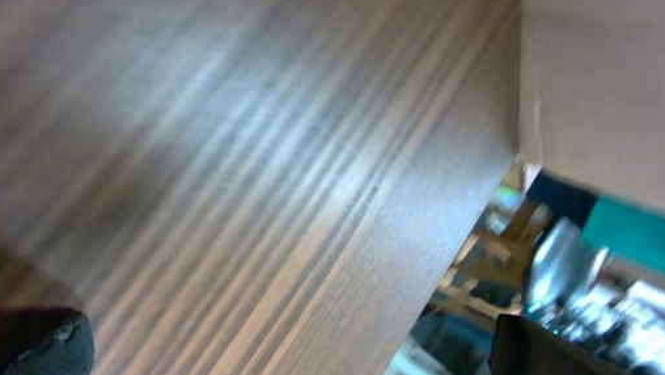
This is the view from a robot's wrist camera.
<question>So how far away from us is the point at (588, 7) in this picture?
[1] 12.4 inches [2] 7.9 inches</question>
<answer>[2]</answer>
<question>So how far away from us is the point at (16, 320) in this picture?
[1] 3.1 inches [2] 6.1 inches</question>
<answer>[1]</answer>
<question>So how far away from us is the point at (153, 36) in this picture?
[1] 3.1 inches [2] 1.5 inches</question>
<answer>[1]</answer>
<question>So how far away from us is the point at (326, 348) in this picture?
[1] 7.7 inches [2] 15.6 inches [3] 10.9 inches [4] 5.4 inches</question>
<answer>[1]</answer>
<question>So how far away from us is the point at (312, 101) in this picture?
[1] 9.6 inches [2] 4.8 inches</question>
<answer>[2]</answer>
<question>So how far away from us is the point at (406, 28) in this picture?
[1] 1.4 inches [2] 2.2 inches [3] 5.8 inches [4] 3.6 inches</question>
<answer>[3]</answer>
<question>How far does the camera sit from the point at (59, 255)?
[1] 11.6 inches [2] 6.1 inches [3] 3.2 inches</question>
<answer>[3]</answer>
